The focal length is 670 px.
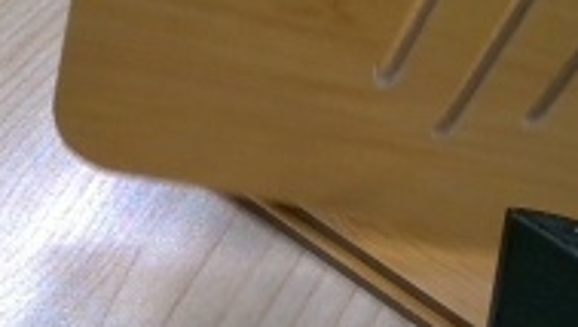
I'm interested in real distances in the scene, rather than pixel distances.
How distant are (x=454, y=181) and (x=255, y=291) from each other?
4.5 centimetres

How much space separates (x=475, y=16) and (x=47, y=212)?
8.8cm

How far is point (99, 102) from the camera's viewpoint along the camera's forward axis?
0.105m

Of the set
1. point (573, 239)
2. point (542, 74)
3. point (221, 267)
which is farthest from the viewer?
point (221, 267)

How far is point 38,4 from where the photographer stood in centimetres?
16.0

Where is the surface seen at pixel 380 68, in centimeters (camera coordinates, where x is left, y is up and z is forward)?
(-1.4, 1.5, 11.5)

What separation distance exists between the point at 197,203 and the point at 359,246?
36mm

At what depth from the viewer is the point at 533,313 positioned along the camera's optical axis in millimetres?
83

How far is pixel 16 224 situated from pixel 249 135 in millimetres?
52

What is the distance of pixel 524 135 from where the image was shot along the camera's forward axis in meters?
0.117

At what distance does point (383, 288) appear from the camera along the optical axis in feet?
0.481

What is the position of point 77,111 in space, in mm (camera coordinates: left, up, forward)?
(34, 9, 105)

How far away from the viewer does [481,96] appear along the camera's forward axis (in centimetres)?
11.3

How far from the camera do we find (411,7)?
4.02 inches

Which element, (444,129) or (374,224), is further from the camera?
(374,224)

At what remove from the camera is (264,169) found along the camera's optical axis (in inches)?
5.20

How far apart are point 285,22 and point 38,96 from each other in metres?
0.073

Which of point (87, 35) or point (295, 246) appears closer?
point (87, 35)

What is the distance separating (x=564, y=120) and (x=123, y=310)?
0.278ft

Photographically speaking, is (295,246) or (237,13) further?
(295,246)

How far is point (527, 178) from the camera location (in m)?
0.127

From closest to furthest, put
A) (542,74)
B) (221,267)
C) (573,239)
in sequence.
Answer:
1. (573,239)
2. (542,74)
3. (221,267)

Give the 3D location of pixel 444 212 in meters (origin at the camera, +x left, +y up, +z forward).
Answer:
(-0.031, -0.010, 0.144)
